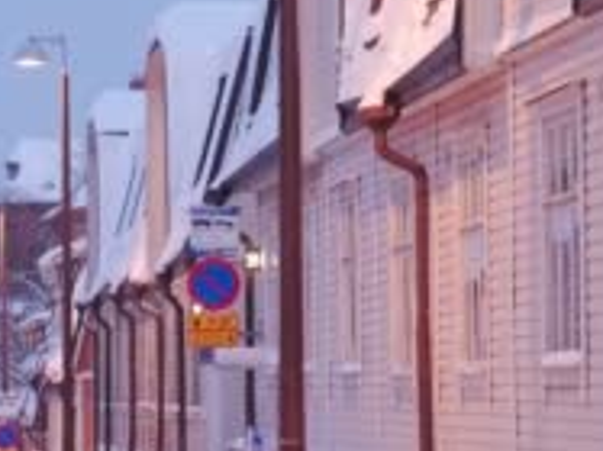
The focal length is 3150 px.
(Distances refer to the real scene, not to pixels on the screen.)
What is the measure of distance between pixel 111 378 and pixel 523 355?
125 feet

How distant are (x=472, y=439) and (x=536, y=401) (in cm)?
250

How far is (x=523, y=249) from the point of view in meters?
21.8

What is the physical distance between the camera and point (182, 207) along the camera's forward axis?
151ft

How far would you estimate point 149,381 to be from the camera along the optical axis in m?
53.0

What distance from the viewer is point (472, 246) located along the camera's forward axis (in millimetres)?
23952

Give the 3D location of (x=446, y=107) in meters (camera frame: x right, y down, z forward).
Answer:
(1.14, -0.92, 24.73)

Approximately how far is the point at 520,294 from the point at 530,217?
25.1 inches

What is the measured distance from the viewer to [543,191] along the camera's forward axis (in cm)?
2123

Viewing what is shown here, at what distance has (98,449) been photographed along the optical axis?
60.7m

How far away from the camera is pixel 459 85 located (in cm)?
2376

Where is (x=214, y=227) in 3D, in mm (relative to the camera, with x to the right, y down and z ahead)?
(-695, 13, 25152)

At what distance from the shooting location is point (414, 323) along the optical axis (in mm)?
26573

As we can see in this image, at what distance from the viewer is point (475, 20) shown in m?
22.1

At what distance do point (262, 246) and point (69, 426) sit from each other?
69.2 feet

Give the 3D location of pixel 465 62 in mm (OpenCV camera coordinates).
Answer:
(1154, -1142, 22126)
